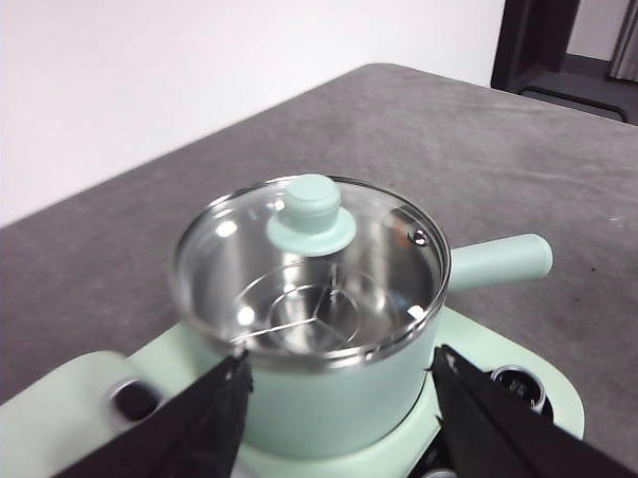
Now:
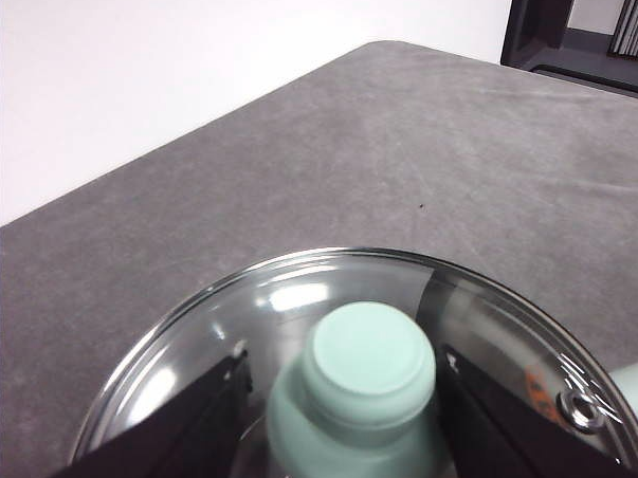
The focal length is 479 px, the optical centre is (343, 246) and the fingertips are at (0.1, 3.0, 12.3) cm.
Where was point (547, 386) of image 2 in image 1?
[404, 230]
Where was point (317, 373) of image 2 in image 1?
[289, 196]
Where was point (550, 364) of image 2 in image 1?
[408, 221]
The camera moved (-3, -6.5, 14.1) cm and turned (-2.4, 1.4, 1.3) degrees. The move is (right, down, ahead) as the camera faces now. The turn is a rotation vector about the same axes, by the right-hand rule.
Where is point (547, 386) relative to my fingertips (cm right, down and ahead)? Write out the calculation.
In image 1: (404, 230)
Lens distortion: small
Without the rotation = (404, 230) rotated by (2.4, -1.4, -1.3) degrees = (392, 209)
Parallax in y = 209 - 386 = -177 px
Pixels from centre = 209 - 246 = -37 px
Depth = (focal length * move down - pixels from centre * move ahead) / parallax = (479 * (-6.5) - (-37) * 14.1) / (-177) = (-3113.5 - (-521.7)) / (-177) = -2591.8 / (-177) = 14.6 cm
Right of the camera = (x - centre x) * depth / focal length = (547 - 343) * 14.6 / 479 = 6.2 cm
Down from the camera = (y - centre y) * depth / focal length = (386 - 246) * 14.6 / 479 = 4.3 cm
Offset = (right, down, depth) - fingertips = (6.2, 4.3, 14.6) - (0.1, 3.0, 12.3) = (6.1, 1.3, 2.3) cm
If I closed now, would that point be between the fingertips? no
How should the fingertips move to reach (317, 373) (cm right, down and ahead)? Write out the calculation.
In image 1: (289, 196)
Lens distortion: small
Without the rotation = (289, 196) rotated by (2.4, -1.4, -1.3) degrees = (275, 177)
Parallax in y = 177 - 373 = -196 px
Pixels from centre = 177 - 246 = -69 px
Depth = (focal length * move down - pixels from centre * move ahead) / parallax = (479 * (-6.5) - (-69) * 14.1) / (-196) = (-3113.5 - (-972.9)) / (-196) = -2140.6 / (-196) = 10.9 cm
Right of the camera = (x - centre x) * depth / focal length = (317 - 343) * 10.9 / 479 = -0.6 cm
Down from the camera = (y - centre y) * depth / focal length = (373 - 246) * 10.9 / 479 = 2.9 cm
Offset = (right, down, depth) - fingertips = (-0.6, 2.9, 10.9) - (0.1, 3.0, 12.3) = (-0.7, -0.1, -1.4) cm
If I closed now, would that point be between the fingertips? yes
